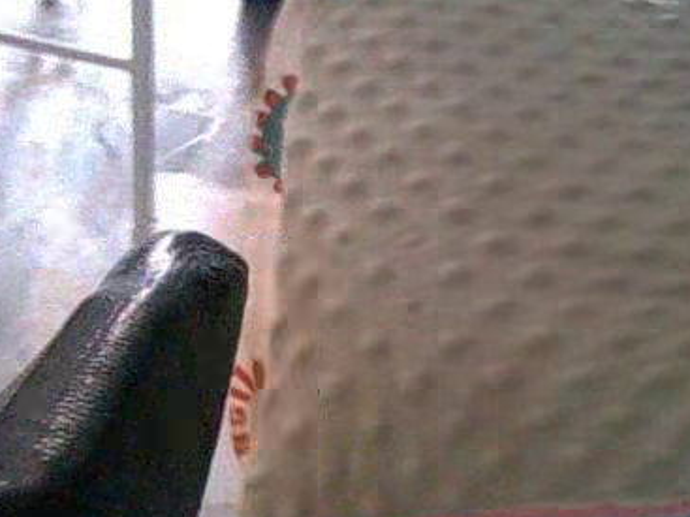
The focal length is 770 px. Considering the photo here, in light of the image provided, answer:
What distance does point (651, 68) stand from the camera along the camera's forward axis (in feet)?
1.008

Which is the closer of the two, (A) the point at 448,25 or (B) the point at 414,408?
(B) the point at 414,408

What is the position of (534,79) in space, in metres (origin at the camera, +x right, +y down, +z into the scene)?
(0.078, -0.073, 0.305)

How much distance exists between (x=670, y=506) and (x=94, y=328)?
0.699 ft

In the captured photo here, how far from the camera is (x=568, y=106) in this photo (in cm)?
29.6

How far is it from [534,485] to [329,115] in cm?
16.2

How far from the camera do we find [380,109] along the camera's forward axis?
30.3 centimetres

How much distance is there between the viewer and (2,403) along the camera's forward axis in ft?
0.232

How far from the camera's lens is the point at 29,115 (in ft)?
3.061

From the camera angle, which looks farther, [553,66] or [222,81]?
[222,81]

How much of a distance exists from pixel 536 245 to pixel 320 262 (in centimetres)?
7.5

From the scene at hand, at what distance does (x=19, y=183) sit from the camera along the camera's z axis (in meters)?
0.874

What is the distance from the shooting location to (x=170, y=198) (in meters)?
0.840

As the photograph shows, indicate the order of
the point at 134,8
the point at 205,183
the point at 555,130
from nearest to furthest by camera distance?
the point at 555,130 < the point at 134,8 < the point at 205,183

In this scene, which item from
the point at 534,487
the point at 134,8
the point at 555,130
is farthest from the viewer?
the point at 134,8

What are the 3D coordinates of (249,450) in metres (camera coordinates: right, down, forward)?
(-0.030, 0.062, 0.253)

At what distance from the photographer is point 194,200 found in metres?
0.835

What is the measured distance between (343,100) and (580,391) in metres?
0.150

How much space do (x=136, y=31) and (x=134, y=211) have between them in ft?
0.593

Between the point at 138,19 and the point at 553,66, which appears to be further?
the point at 138,19

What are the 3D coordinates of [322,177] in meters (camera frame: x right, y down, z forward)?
(-0.008, -0.030, 0.290)

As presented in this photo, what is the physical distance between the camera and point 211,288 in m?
0.092
